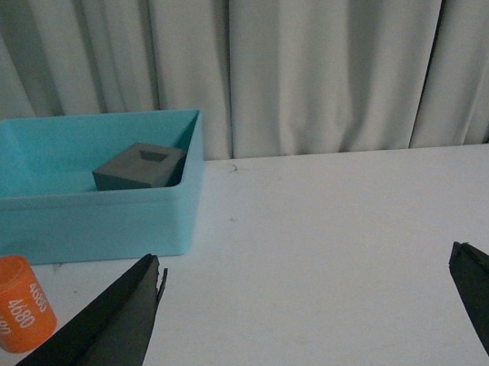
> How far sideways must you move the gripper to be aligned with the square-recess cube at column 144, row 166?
15.9 cm left, more or less.
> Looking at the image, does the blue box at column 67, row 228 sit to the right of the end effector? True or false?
False
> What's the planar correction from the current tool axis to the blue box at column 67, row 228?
You'd move 22.8 cm left and 18.6 cm down.
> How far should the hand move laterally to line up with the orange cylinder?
Should be 22.3 cm left.
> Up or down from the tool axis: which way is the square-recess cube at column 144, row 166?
Go down.
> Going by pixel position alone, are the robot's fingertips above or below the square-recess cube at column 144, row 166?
In the picture, the robot's fingertips are below the square-recess cube at column 144, row 166.
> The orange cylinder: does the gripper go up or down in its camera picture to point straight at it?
Camera frame says down.
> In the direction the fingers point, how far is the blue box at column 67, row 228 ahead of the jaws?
Approximately 24.6 cm.
